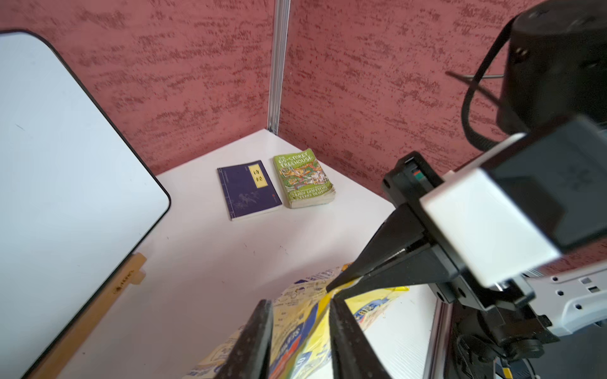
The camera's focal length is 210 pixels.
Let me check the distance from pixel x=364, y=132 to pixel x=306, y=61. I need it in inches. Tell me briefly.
Estimated: 11.2 in.
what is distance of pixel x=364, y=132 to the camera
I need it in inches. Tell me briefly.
26.9 in.
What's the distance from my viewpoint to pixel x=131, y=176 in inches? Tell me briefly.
About 14.8 in.
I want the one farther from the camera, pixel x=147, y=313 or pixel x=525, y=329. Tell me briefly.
Probably pixel x=147, y=313.
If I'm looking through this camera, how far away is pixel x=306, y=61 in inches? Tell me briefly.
Around 27.2 in.
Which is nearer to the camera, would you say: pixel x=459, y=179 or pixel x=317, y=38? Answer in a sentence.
I'd say pixel x=459, y=179.
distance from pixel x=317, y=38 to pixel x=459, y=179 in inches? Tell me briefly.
27.8 in
